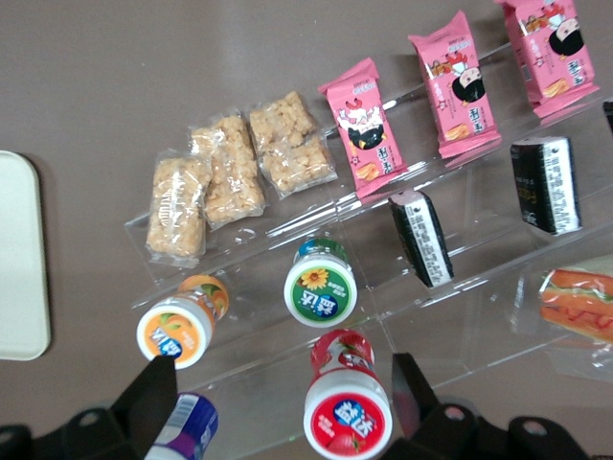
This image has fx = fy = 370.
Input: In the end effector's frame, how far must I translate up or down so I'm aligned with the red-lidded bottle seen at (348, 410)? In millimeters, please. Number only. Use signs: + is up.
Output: -65
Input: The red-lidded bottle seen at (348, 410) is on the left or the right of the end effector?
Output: right
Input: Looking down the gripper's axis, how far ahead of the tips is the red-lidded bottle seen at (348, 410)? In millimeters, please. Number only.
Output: 61
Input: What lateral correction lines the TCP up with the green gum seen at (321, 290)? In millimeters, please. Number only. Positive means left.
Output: -17
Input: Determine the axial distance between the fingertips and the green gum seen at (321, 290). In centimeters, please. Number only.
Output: 12.0
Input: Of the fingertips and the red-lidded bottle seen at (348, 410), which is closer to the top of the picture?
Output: the fingertips
